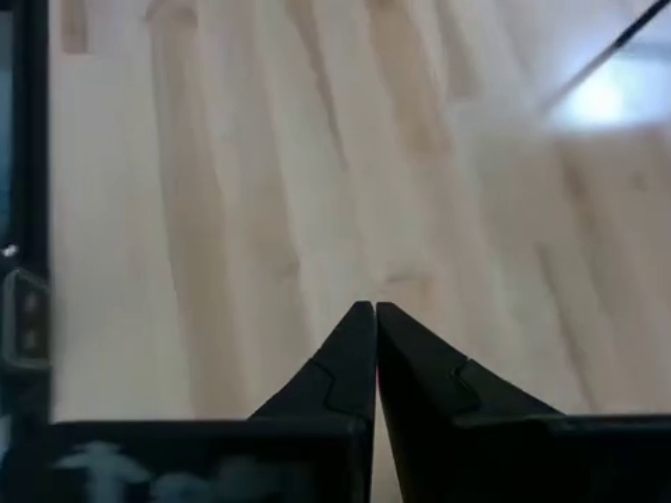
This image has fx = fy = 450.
Prompt: Given the point at [413, 120] and the point at [41, 83], return the one closer to the camera.
Response: the point at [41, 83]

Prompt: Given the point at [320, 73] and the point at [227, 179], return the one closer to the camera.
Response: the point at [227, 179]

Prompt: Okay, the point at [235, 206] versus the point at [392, 144]: which one's closer to the camera?
Response: the point at [235, 206]

Prompt: Depth of the point at [334, 264] from the viewer?
Response: 29.6cm

Prompt: what's the real distance the point at [334, 264] to the point at [41, 83]
Response: 22.0cm

